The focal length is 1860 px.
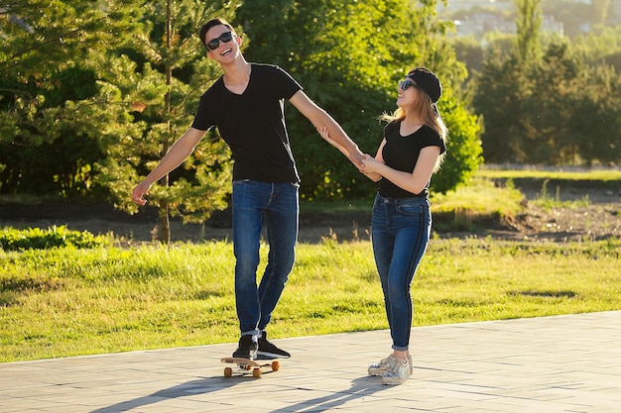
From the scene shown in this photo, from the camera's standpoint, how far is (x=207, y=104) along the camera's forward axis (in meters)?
11.4

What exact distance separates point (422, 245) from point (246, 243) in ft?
3.47

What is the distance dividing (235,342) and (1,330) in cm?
318

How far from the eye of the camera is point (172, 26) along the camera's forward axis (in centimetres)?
2720

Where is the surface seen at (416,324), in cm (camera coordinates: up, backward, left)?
(-104, -1634, -93)

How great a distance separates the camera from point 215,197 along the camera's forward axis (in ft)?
88.3

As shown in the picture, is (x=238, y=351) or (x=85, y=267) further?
(x=85, y=267)

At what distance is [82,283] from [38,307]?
213 cm

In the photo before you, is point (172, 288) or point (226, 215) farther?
point (226, 215)

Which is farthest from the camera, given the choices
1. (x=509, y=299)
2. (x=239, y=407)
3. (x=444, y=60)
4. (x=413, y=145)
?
(x=444, y=60)

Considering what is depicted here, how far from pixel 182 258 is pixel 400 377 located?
39.9 ft

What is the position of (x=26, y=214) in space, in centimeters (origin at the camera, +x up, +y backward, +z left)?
(-17, -4012, 614)

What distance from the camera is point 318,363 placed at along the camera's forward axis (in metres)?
11.7

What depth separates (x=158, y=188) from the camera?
26374mm

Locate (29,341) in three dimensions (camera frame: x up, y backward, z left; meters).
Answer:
(-1.13, -15.55, 2.35)

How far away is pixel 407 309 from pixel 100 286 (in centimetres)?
974

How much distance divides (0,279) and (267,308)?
9.55 m

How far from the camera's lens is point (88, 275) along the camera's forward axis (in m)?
21.1

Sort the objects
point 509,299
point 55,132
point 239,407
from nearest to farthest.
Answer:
point 239,407, point 509,299, point 55,132

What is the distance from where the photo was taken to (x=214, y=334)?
51.7 feet

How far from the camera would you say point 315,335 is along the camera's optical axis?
14.8 metres

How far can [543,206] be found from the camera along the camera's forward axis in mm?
51508

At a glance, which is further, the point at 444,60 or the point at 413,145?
the point at 444,60
